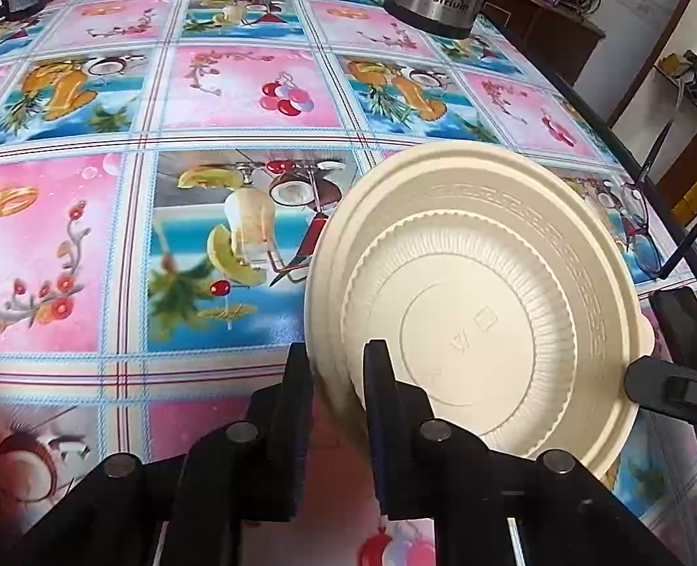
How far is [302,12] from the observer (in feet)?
1.257

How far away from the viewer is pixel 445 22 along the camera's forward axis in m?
0.425

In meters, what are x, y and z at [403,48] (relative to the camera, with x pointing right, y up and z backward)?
(0.061, 0.250, -0.381)

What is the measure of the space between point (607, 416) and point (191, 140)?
0.266 meters

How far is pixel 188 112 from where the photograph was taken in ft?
0.795

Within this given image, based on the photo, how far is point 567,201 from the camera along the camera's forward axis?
0.530 ft

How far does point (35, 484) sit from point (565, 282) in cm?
24.3

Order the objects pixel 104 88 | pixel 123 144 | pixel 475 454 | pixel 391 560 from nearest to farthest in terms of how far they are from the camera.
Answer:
1. pixel 475 454
2. pixel 391 560
3. pixel 123 144
4. pixel 104 88

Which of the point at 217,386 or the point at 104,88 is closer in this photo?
the point at 217,386

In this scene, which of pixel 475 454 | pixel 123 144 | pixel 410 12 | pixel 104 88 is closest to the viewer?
pixel 475 454

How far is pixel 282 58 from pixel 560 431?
0.336 metres

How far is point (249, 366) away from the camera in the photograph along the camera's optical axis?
0.542ft

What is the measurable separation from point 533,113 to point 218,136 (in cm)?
32.7

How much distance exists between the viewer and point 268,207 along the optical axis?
0.214 metres

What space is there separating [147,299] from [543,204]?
0.602ft

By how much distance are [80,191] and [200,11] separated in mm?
283

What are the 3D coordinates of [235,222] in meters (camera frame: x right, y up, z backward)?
(-0.059, 0.031, -0.203)

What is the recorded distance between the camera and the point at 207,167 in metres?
0.219

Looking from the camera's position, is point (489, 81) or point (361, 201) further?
point (489, 81)

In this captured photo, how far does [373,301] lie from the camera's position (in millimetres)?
157

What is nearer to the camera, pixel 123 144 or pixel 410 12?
pixel 123 144

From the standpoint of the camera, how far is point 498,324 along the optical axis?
0.559 ft

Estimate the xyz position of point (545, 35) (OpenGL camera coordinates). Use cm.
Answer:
(73.4, 88.2, -114.8)
